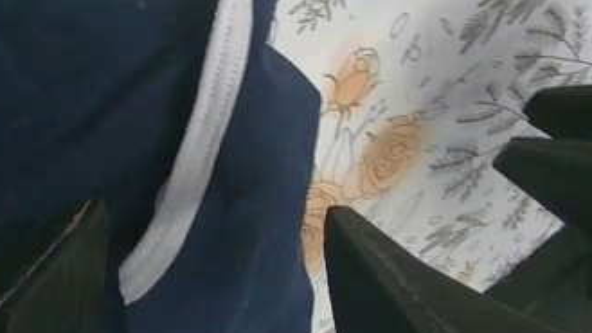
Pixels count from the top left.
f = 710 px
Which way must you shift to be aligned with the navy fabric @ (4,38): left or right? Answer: left
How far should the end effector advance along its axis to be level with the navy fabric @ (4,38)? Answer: 19 mm
